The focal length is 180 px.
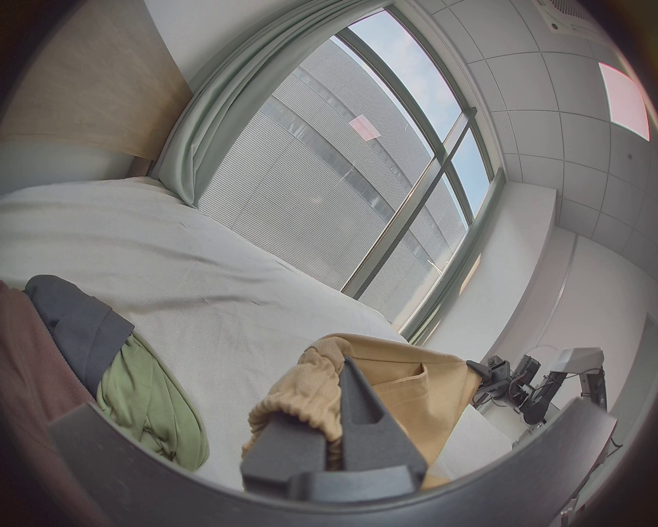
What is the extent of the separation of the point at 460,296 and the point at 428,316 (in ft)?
1.522

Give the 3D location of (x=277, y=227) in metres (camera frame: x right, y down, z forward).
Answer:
(-0.335, -0.237, 1.131)

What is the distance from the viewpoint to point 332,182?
118.0cm

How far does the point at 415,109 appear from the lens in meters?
1.130

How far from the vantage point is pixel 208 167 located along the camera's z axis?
2.374ft

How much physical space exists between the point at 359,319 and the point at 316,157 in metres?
1.056

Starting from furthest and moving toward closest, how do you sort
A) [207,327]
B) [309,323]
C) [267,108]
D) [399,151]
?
[399,151], [267,108], [309,323], [207,327]

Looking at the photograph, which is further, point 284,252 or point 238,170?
point 284,252

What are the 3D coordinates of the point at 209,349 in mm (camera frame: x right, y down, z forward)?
(-188, 136, 233)

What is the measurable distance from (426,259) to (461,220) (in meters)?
0.786

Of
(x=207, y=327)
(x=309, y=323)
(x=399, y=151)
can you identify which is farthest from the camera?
(x=399, y=151)

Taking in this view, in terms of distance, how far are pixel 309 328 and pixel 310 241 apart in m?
0.822

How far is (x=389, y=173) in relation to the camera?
133.1cm

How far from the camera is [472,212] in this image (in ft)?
6.171

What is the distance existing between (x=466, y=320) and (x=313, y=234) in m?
1.863

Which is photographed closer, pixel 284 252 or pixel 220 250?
pixel 220 250

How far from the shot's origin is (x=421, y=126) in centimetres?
125.4

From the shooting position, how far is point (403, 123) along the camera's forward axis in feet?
3.968

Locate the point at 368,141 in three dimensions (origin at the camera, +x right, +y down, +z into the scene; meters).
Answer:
(0.300, -0.919, 1.164)

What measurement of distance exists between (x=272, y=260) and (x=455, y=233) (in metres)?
2.107

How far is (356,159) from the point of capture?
3.877ft

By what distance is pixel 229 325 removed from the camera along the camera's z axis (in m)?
0.311

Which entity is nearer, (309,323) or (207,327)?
(207,327)
